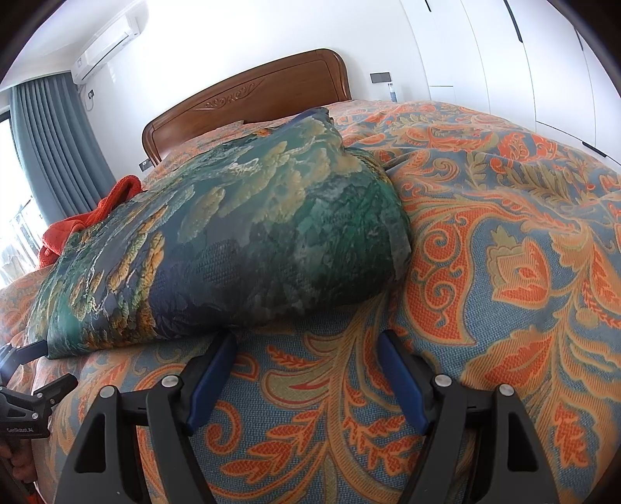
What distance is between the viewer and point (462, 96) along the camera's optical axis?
111.4 cm

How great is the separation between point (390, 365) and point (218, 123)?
1.964 metres

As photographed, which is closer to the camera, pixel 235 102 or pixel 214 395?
pixel 214 395

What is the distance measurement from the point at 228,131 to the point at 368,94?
46.62 inches

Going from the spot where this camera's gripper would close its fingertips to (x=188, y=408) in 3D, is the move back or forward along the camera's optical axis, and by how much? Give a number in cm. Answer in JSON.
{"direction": "back", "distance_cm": 6.9}

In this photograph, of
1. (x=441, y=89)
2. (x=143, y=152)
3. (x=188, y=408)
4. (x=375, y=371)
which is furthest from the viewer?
(x=143, y=152)

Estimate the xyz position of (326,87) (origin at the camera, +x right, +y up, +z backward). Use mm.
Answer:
(181, 1366, -1420)

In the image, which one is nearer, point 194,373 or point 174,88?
point 194,373

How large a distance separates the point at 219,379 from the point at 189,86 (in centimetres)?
225.3

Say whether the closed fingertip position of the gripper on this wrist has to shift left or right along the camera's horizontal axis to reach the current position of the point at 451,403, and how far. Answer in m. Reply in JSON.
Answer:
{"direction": "right", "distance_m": 0.045}

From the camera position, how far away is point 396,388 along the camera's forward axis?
3.02 inches

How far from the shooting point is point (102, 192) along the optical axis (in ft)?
5.494

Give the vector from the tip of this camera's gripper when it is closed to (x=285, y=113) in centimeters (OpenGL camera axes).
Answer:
(-12.9, 119.6, -138.6)

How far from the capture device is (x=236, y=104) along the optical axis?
145.9cm

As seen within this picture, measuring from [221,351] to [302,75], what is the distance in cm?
195.4

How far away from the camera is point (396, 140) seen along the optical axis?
253 millimetres

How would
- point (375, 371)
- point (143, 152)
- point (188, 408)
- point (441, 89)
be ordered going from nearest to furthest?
point (188, 408) < point (375, 371) < point (441, 89) < point (143, 152)

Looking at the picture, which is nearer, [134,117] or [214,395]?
[214,395]

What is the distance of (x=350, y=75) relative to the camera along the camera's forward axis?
4.761 ft

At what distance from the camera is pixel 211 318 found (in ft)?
0.330

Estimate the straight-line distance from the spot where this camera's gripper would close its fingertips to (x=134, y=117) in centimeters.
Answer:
250.2

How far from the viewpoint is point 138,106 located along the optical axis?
141.7cm

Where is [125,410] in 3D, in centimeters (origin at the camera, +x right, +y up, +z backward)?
(-6.0, -4.8, -5.3)

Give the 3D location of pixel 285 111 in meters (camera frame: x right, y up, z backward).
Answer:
(-0.131, 1.174, -1.507)

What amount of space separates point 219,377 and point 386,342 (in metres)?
0.069

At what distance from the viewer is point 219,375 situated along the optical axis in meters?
0.086

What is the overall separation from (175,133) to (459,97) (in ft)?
7.399
